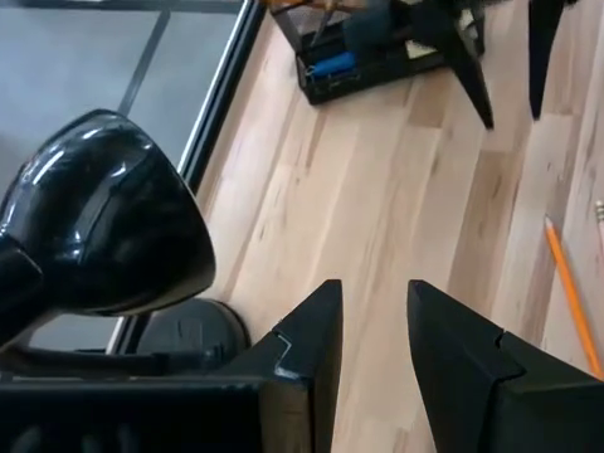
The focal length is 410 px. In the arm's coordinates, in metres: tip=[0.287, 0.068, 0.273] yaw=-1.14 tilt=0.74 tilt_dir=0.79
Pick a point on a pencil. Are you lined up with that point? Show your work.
Pencil: at (584, 332)
Spot straight below the gripper: (454, 349)
Gap right in the image ≈ 0.105 m
Gap up in the image ≈ 0.011 m
Image right, in the arm's axes = (cos(yaw), sin(yaw)) = (cos(-1.14), sin(-1.14)) = (0.418, -0.909)
Image up, in the arm's axes = (-sin(yaw), cos(yaw)) = (0.909, 0.418)
Move = gap right × image right + gap up × image up = 0.105 × (0.418, -0.909) + 0.011 × (0.909, 0.418) = (0.054, -0.091) m
New position = tip + move = (0.287, 0.068) + (0.054, -0.091) = (0.341, -0.023) m
Length of the move = √(0.054² + (-0.091)²) = 0.106 m
Lined up (within 0.02 m)? 0.106 ≥ 0.02, so no
